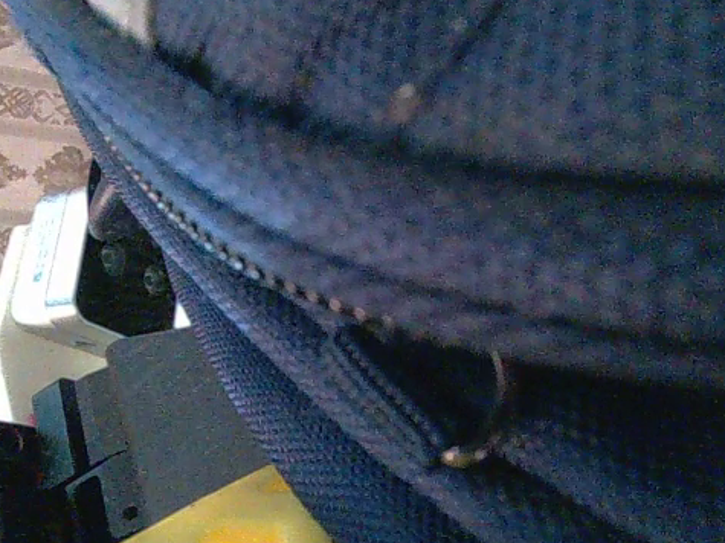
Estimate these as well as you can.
Say how much deeper the spot at (153,314) sits than the spot at (280,523). [inches]
4.2 inches
Please tell me whether the spot at (150,429) or the spot at (57,290) is farther from the camera.
The spot at (57,290)
Distance of the spot at (238,534) from the lens, in inches?
2.8 inches
